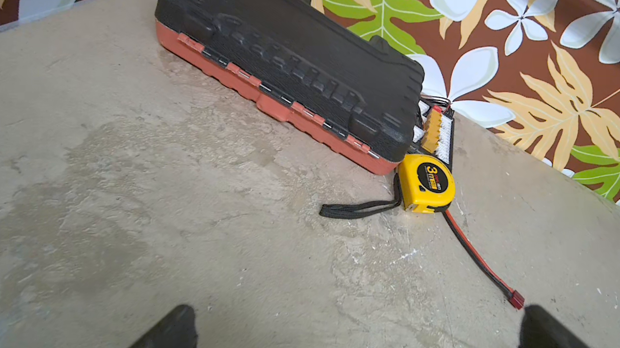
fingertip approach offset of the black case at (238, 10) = 28.0 centimeters
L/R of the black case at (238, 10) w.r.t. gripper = left
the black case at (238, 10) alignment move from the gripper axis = 11.3 centimeters to the left; 4.9 centimeters up
